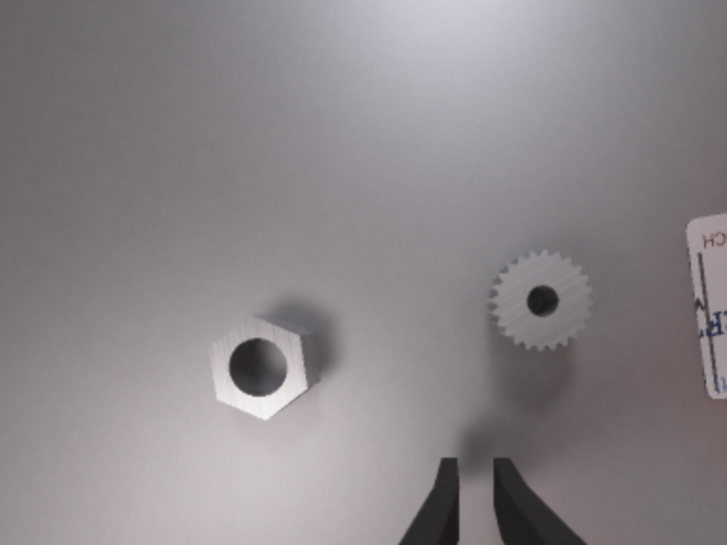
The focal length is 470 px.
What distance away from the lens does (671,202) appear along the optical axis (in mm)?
129

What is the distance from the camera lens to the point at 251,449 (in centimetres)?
14.9

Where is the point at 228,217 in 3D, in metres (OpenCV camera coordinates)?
(-0.039, -0.015, 0.155)

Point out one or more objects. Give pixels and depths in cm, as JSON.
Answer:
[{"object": "nut", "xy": [242, 376], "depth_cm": 14.3}, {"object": "gear", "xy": [562, 300], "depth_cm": 11.4}]

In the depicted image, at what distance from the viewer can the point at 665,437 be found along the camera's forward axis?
0.124 m

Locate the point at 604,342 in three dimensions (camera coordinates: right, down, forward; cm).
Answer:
(7.2, 2.1, 13.0)

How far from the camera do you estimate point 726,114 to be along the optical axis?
0.128 meters

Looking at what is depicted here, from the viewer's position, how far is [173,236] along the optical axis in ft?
0.517

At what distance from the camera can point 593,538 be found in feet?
0.414

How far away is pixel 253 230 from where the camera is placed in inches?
6.03

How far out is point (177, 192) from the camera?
15.8cm
